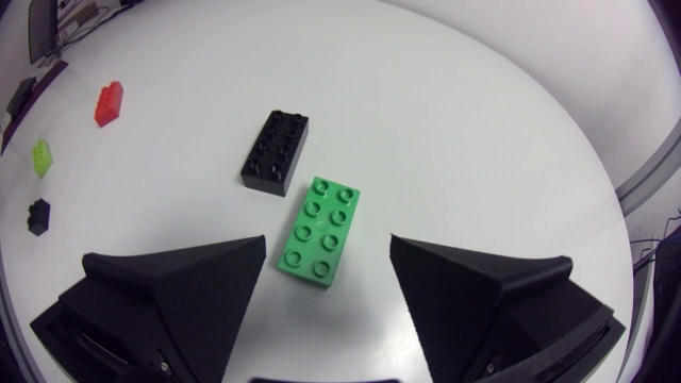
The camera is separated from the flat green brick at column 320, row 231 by 13.7 cm.
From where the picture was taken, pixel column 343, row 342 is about 12.1 cm away.
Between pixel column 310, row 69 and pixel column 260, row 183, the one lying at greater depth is pixel column 310, row 69.
